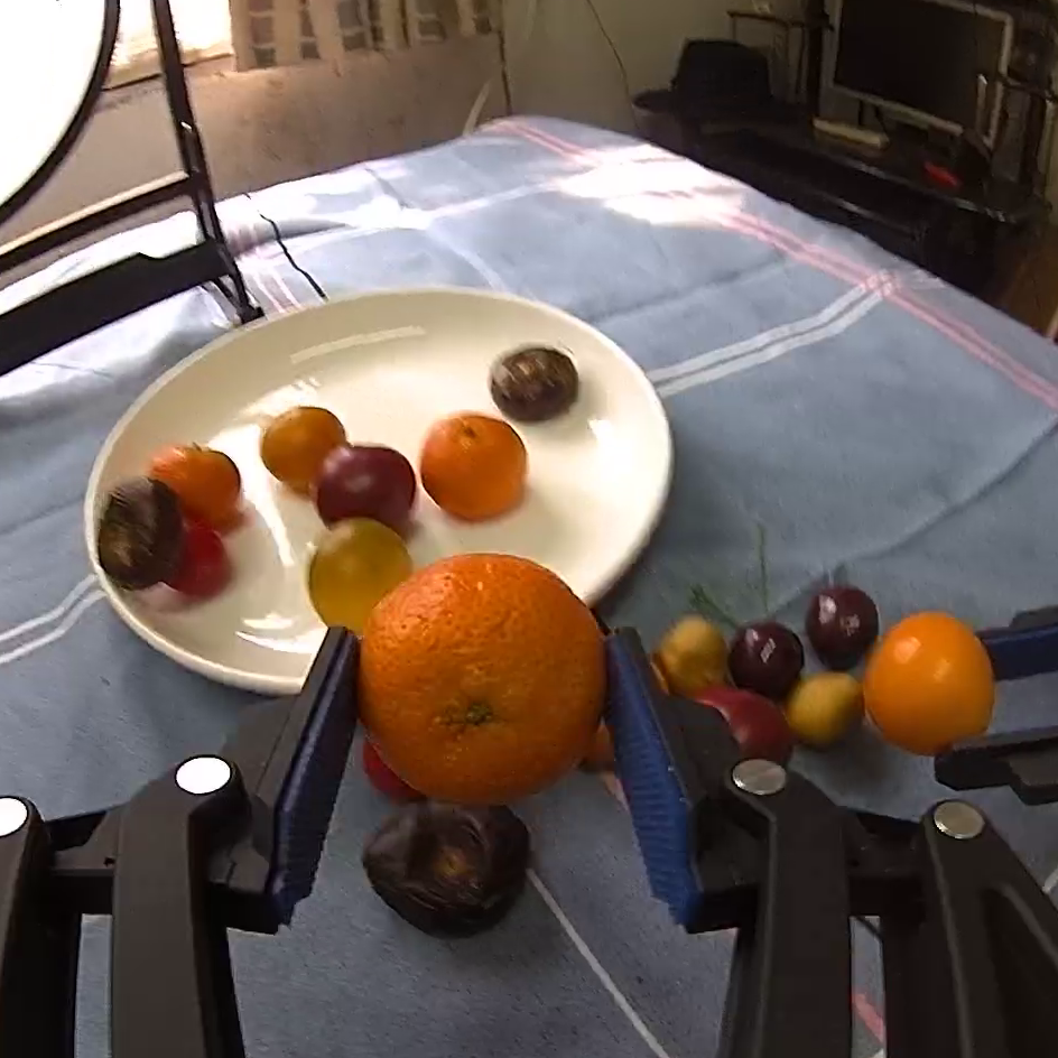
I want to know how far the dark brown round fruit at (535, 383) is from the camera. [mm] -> Roughly 321mm from the viewpoint.
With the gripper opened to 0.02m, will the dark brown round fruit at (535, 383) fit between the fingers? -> no
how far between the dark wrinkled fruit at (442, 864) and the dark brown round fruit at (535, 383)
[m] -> Straight line: 0.217m.
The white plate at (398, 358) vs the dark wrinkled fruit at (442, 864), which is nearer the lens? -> That would be the dark wrinkled fruit.
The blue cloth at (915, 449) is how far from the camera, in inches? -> Roughly 11.9in from the viewpoint.
